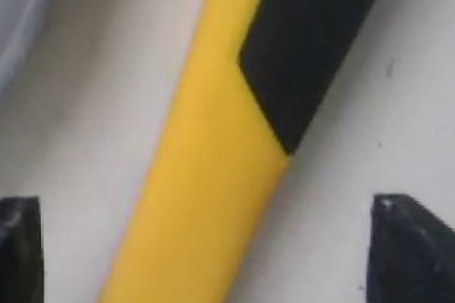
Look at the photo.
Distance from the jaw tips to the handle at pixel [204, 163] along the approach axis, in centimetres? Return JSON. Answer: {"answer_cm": 1.8}
